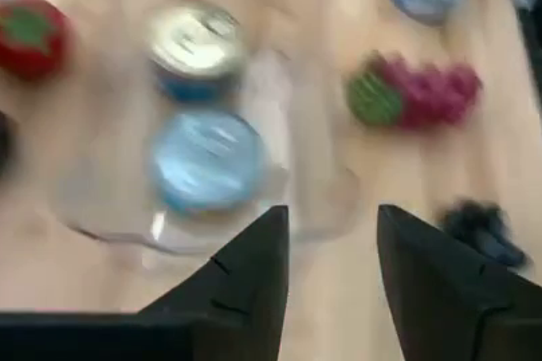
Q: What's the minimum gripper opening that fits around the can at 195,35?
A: Best guess: 80mm.
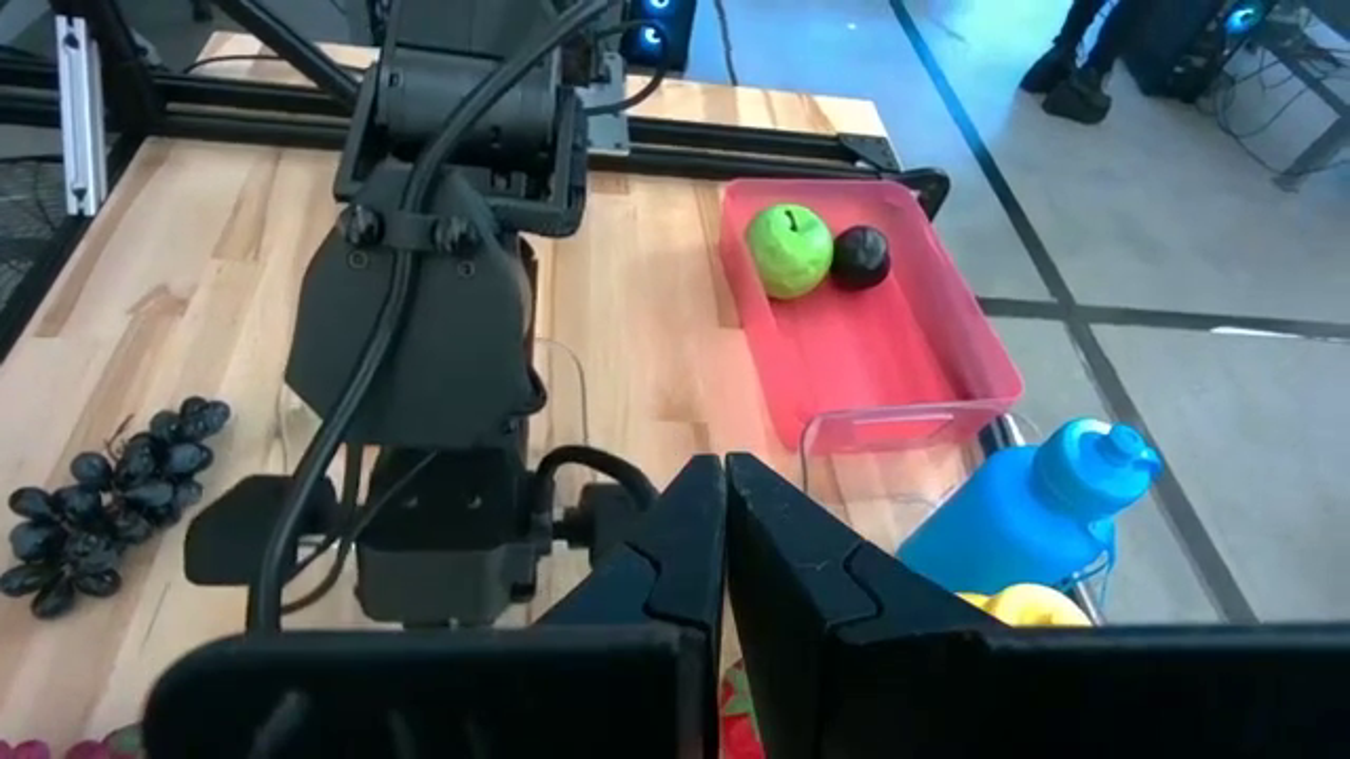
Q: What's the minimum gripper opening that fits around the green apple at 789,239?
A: Best guess: 69mm.
